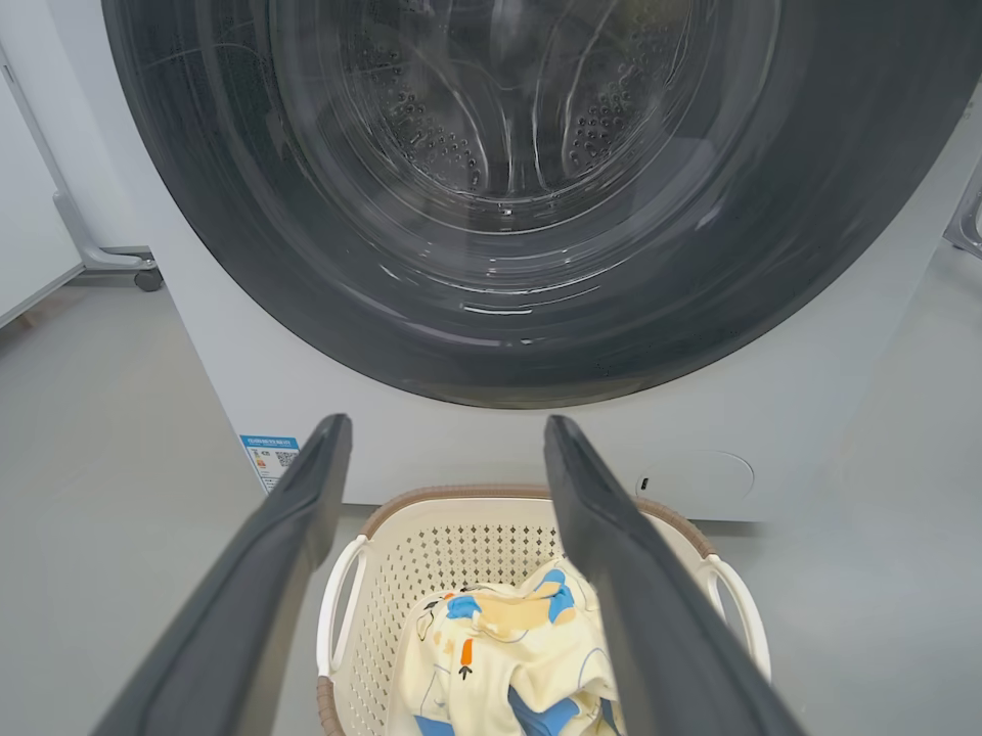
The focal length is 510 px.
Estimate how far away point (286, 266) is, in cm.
37.1
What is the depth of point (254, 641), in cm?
6.3
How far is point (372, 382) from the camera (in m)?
0.46
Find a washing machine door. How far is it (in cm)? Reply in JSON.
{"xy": [509, 204], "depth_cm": 38.1}
